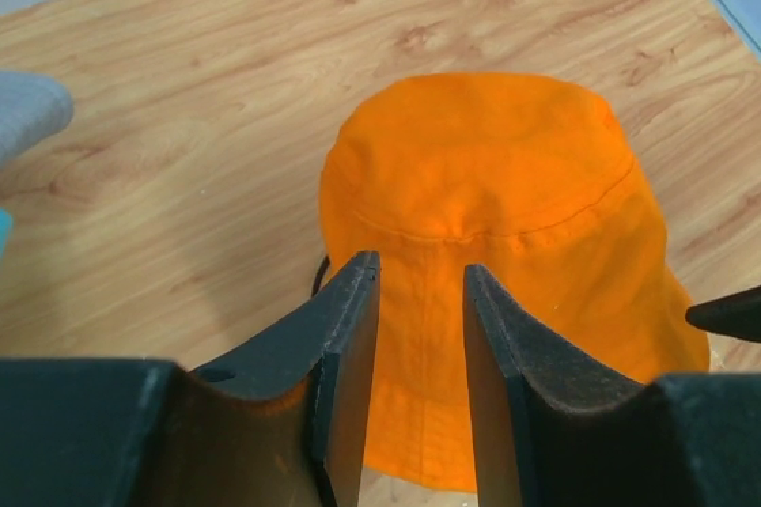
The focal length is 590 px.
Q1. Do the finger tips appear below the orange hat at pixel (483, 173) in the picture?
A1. Yes

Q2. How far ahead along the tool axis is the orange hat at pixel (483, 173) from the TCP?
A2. Approx. 7cm

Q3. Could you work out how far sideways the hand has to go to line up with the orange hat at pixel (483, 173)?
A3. Right 2cm

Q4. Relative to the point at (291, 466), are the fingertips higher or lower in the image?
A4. Higher

